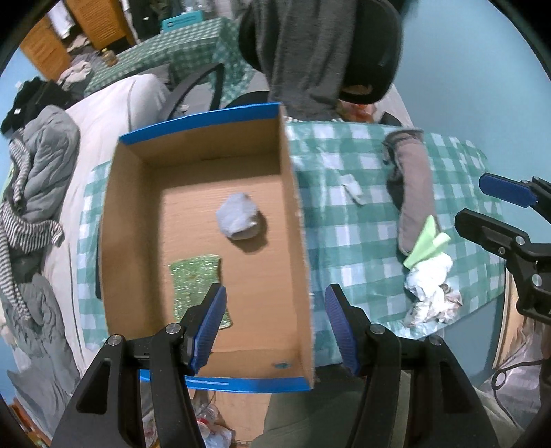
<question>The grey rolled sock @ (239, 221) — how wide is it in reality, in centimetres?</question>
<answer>Somewhere near 5.5 centimetres.</answer>
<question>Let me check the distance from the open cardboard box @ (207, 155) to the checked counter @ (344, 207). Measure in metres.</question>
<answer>I'd say 0.223 metres.</answer>
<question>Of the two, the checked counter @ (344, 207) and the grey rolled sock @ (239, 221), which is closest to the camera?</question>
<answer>The grey rolled sock.</answer>
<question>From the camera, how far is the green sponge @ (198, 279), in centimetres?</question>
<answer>It's roughly 27.2 centimetres from the lens.</answer>
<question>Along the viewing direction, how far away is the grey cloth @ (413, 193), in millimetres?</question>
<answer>It's 241 millimetres away.</answer>
